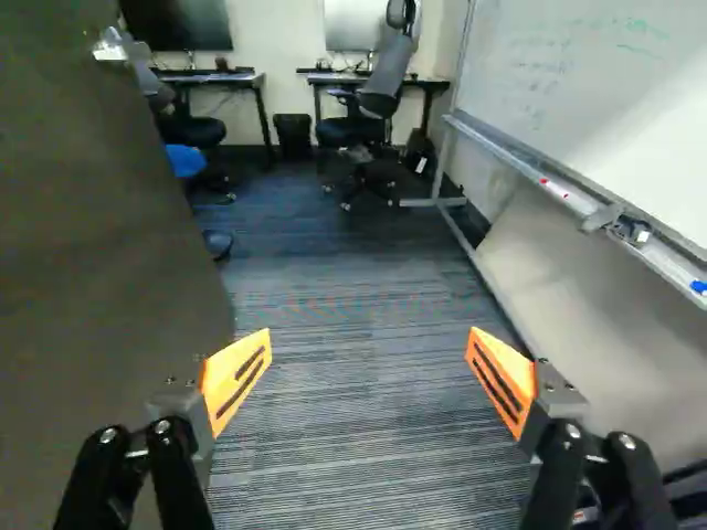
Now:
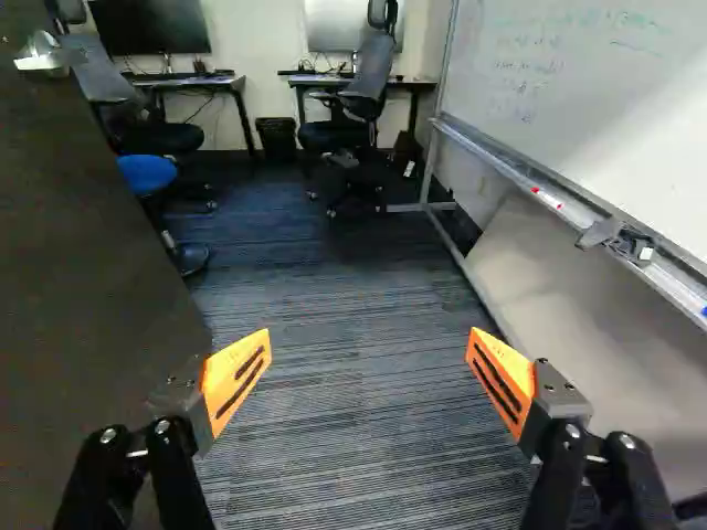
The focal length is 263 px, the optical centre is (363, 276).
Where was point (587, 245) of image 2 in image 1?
[589, 230]
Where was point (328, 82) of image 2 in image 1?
[345, 80]
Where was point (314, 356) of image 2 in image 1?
[331, 335]
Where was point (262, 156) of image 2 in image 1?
[278, 150]
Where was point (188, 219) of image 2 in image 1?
[211, 209]
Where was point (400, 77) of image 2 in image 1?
[414, 76]
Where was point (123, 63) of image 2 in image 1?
[149, 59]
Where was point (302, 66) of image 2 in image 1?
[319, 64]
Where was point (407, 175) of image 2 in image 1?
[419, 171]
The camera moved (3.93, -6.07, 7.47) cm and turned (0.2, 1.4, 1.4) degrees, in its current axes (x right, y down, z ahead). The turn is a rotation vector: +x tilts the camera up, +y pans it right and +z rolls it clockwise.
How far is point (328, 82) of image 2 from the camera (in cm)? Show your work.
Match in image 1: (345, 80)
Lens distortion: small
With the camera's turn undone = (345, 80) rotated by (-0.2, -1.4, -1.4) degrees = (334, 82)
Parallax in x = 334 − 328 = 6 px, too small to triangulate
Depth ≈ 211.7 cm
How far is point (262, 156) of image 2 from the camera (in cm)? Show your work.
Match in image 1: (278, 150)
Lens distortion: small
With the camera's turn undone = (278, 150) rotated by (-0.2, -1.4, -1.4) degrees = (268, 152)
Parallax in x = 268 − 262 = 6 px, too small to triangulate
Depth ≈ 289.0 cm
